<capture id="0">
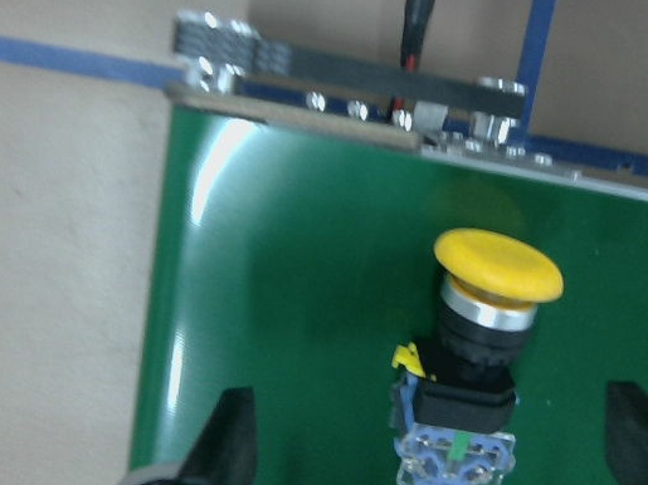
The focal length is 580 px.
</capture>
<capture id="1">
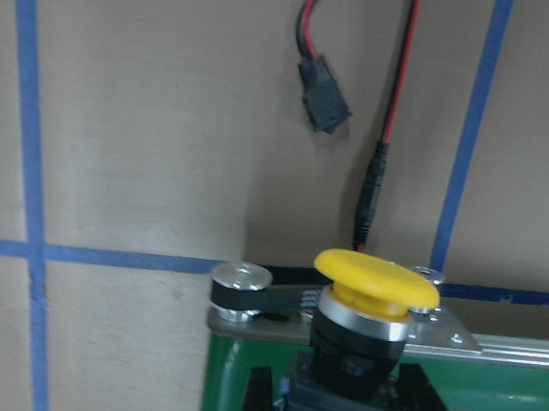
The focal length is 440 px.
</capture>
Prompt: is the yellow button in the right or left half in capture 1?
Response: right

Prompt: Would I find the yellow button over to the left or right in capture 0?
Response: right

